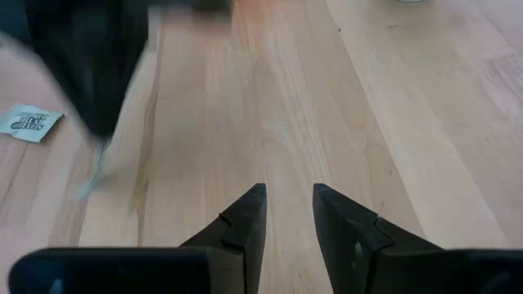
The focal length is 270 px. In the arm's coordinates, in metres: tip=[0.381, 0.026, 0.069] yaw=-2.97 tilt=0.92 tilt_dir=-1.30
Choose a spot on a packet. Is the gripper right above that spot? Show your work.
Packet: at (28, 122)
Going straight down, the gripper lands at: (293, 237)
Error right in the picture ≈ -0.244 m
Error up in the picture ≈ 0.110 m
Picture right, in the arm's axes = (cos(yaw), sin(yaw)) = (cos(-2.97), sin(-2.97)) = (-0.985, -0.171)
Picture up, in the arm's axes = (-sin(yaw), cos(yaw)) = (0.171, -0.985)
Move = error right · picture right + error up · picture up = -0.244 · (-0.985, -0.171) + 0.110 · (0.171, -0.985) = (0.259, -0.067) m
Goal = tip + move = (0.381, 0.026) + (0.259, -0.067) = (0.640, -0.041) m
Length of the move = √(0.259² + (-0.067)²) = 0.268 m
Lined up (within 0.02 m)? 0.268 ≥ 0.02, so no
